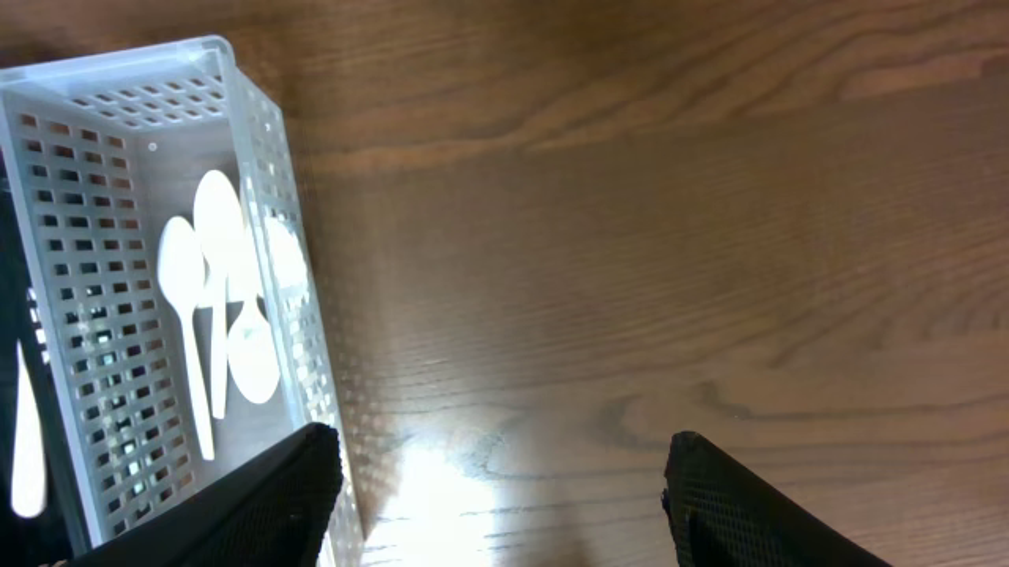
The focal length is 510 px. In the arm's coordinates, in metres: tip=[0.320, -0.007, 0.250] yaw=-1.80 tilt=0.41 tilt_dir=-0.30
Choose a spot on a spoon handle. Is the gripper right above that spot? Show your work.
Spoon handle: at (197, 388)
Where the gripper would land: (489, 322)
Offset right in the picture ≈ -0.201 m
Offset up in the picture ≈ -0.046 m
Picture right, in the arm's axes = (cos(yaw), sin(yaw)) = (cos(-1.80), sin(-1.80)) = (-0.227, -0.974)
Picture up, in the arm's axes = (-sin(yaw), cos(yaw)) = (0.974, -0.227)
Move = offset right × picture right + offset up × picture up = -0.201 × (-0.227, -0.974) + (-0.046) × (0.974, -0.227) = (0.001, 0.206) m
New position = tip + move = (0.320, -0.007) + (0.001, 0.206) = (0.321, 0.199) m
Distance to move = √(0.001² + 0.206²) = 0.206 m
Lined up (within 0.02 m)? 0.206 ≥ 0.02, so no
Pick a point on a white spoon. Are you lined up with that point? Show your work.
White spoon: at (29, 455)
Where the gripper would land: (489, 322)
Offset right in the picture ≈ -0.307 m
Offset up in the picture ≈ -0.089 m
Picture right, in the arm's axes = (cos(yaw), sin(yaw)) = (cos(-1.80), sin(-1.80)) = (-0.227, -0.974)
Picture up, in the arm's axes = (-sin(yaw), cos(yaw)) = (0.974, -0.227)
Move = offset right × picture right + offset up × picture up = -0.307 × (-0.227, -0.974) + (-0.089) × (0.974, -0.227) = (-0.017, 0.319) m
New position = tip + move = (0.320, -0.007) + (-0.017, 0.319) = (0.303, 0.312) m
Distance to move = √((-0.017)² + 0.319²) = 0.319 m
Lined up (within 0.02 m)? 0.319 ≥ 0.02, so no
